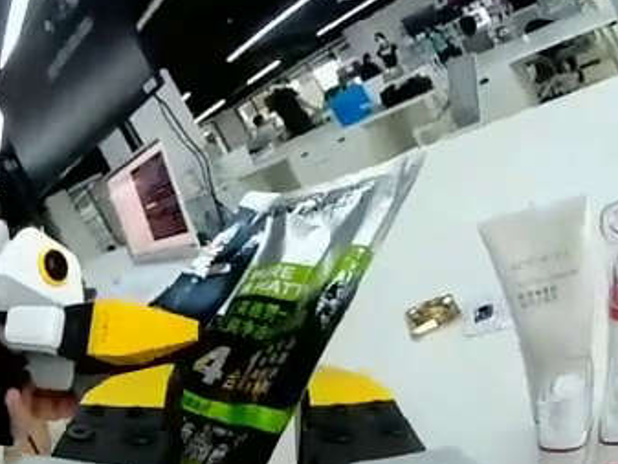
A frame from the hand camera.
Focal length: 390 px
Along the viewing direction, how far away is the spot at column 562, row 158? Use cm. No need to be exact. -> Approx. 59 cm
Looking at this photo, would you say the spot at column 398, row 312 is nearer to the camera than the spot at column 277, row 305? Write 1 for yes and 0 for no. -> 0
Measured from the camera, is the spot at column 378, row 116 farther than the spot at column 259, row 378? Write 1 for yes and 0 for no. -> 1
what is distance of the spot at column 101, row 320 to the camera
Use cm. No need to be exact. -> Approx. 15 cm
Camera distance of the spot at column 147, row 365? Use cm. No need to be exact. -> Approx. 15 cm
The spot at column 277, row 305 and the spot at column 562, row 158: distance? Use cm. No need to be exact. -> Approx. 68 cm
